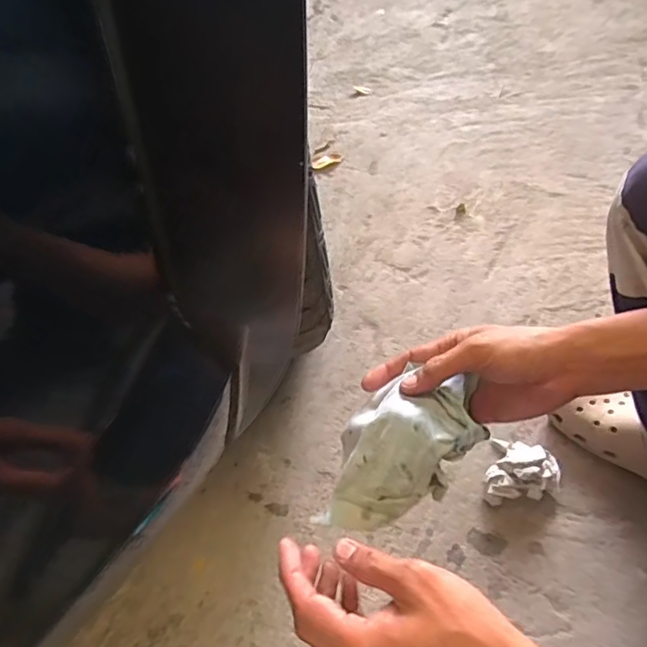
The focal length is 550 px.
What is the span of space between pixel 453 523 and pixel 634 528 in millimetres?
227

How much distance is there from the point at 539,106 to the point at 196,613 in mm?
1277

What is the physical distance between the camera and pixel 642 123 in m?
1.22

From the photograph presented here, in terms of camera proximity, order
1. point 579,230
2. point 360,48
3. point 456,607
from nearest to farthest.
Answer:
point 456,607, point 579,230, point 360,48

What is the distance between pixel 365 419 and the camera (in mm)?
445

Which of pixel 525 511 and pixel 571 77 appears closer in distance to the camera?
pixel 525 511

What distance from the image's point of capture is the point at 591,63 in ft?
4.71

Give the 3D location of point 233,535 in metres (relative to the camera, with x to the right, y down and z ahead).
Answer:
(-0.122, 0.288, 0.745)

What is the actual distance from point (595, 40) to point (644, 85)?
273 mm

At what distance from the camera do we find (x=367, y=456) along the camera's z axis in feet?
1.42

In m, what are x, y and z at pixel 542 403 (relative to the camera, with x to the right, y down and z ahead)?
(0.171, 0.062, 0.430)

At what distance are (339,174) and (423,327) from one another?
0.47 metres

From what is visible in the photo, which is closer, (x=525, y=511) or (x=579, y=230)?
(x=525, y=511)

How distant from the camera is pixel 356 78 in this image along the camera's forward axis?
1462 millimetres

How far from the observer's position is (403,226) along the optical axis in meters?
1.10

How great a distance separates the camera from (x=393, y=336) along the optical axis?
3.053ft

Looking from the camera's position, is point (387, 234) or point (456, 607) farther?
point (387, 234)

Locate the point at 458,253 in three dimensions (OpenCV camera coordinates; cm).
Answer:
(25.6, -13.2, 104.1)

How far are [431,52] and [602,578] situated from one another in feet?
4.46

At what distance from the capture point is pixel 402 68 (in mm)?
1483

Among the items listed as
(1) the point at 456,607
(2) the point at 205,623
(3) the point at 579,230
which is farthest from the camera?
(3) the point at 579,230

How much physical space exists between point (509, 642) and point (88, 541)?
280 millimetres

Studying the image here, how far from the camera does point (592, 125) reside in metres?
1.26
